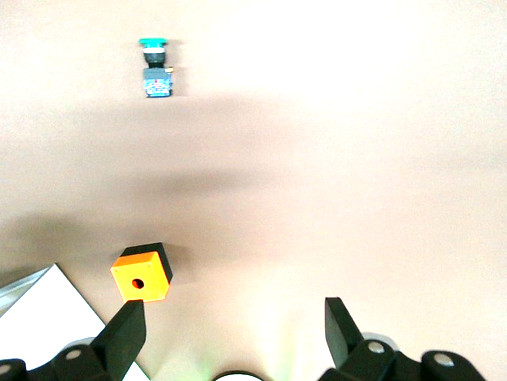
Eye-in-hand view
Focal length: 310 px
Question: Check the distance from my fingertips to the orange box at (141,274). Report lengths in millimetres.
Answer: The gap is 406 mm.

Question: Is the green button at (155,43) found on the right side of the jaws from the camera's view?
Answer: No.

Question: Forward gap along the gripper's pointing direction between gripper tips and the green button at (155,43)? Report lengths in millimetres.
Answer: Still 288 mm.

